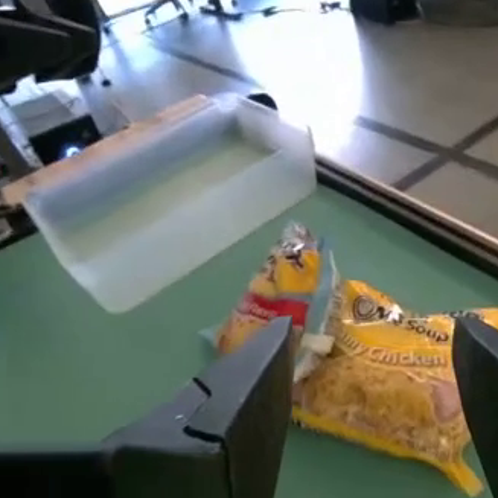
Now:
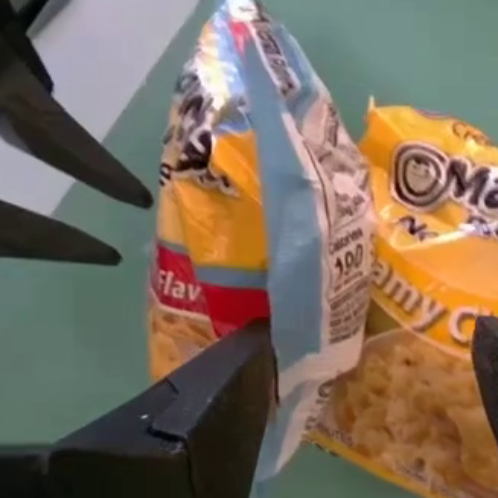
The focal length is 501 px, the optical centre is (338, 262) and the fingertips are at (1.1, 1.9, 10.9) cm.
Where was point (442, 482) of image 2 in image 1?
[355, 419]
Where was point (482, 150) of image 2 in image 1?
[391, 304]
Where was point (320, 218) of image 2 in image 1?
[333, 283]
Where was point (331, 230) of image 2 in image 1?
[339, 289]
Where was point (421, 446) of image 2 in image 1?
[347, 406]
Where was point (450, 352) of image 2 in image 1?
[367, 363]
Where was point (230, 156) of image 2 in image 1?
[308, 258]
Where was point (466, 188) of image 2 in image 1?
[383, 316]
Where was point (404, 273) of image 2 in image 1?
[353, 334]
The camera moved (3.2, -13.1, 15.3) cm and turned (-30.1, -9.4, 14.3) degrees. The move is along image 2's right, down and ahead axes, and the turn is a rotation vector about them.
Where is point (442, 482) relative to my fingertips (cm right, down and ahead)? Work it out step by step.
Same point in image 1: (355, 419)
Lens distortion: small
Corrected for the turn = (355, 419) rotated by (30.1, 9.4, -14.3) degrees = (444, 132)
Parallax in y = 132 - 482 = -350 px
Pixels from centre = 132 - 262 = -130 px
Depth = (focal length · move down - pixels from centre · move ahead) / parallax = (501 · (-13.1) - (-130) · 15.3) / (-350) = (-6563.1 - (-1989)) / (-350) = -4574.1 / (-350) = 13.1 cm
Right of the camera = (x - centre x) · depth / focal length = (442 - 338) · 13.1 / 501 = 2.7 cm
Down from the camera = (y - centre y) · depth / focal length = (482 - 262) · 13.1 / 501 = 5.8 cm
Offset = (right, down, depth) - fingertips = (2.7, 5.8, 13.1) - (1.1, 1.9, 10.9) = (1.6, 3.9, 2.2) cm
Between the fingers? no
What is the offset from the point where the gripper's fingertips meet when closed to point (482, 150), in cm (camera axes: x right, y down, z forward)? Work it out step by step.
Same point in image 1: (391, 304)
Lens distortion: small
Corrected for the turn = (391, 304) rotated by (30.1, 9.4, -14.3) degrees = (462, -5)
Parallax in y = -5 - 150 = -155 px
Pixels from centre = -5 - 262 = -267 px
Depth = (focal length · move down - pixels from centre · move ahead) / parallax = (501 · (-13.1) - (-267) · 15.3) / (-155) = (-6563.1 - (-4085.1)) / (-155) = -2478 / (-155) = 16.0 cm
Right of the camera = (x - centre x) · depth / focal length = (482 - 338) · 16.0 / 501 = 4.6 cm
Down from the camera = (y - centre y) · depth / focal length = (150 - 262) · 16.0 / 501 = -3.6 cm
Offset = (right, down, depth) - fingertips = (4.6, -3.6, 16.0) - (1.1, 1.9, 10.9) = (3.5, -5.5, 5.1) cm
Between the fingers? no
